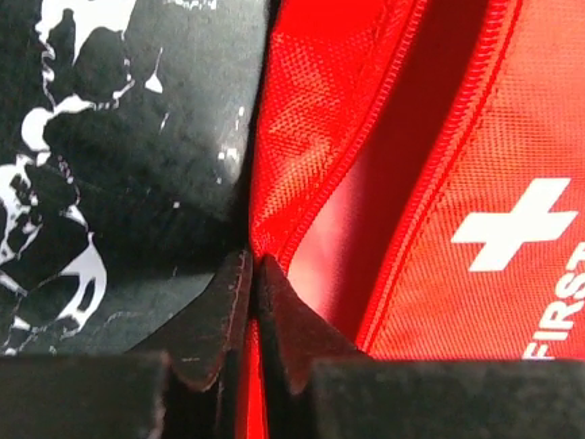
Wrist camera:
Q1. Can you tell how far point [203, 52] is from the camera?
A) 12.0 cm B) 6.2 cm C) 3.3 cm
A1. A

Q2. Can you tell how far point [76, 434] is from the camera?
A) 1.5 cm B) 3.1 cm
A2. B

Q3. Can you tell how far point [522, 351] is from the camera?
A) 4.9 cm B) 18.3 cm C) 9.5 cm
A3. B

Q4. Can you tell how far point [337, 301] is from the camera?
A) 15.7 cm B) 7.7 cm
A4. A

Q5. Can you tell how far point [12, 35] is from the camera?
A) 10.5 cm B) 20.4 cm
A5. A

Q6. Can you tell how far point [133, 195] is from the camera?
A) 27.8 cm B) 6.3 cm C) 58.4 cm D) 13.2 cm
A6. D

